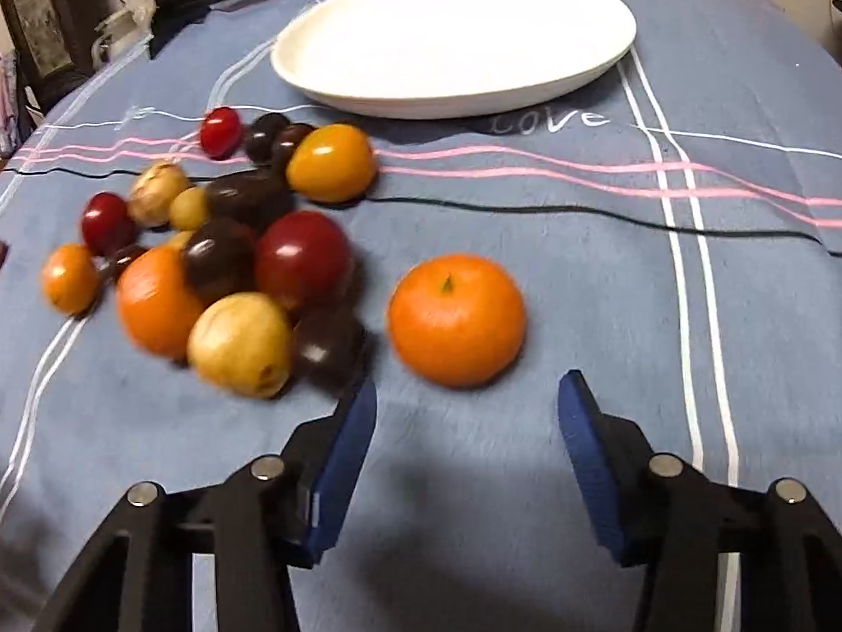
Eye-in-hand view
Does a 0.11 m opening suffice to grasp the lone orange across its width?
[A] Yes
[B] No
A
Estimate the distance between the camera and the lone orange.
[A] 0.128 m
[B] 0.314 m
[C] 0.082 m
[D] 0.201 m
A
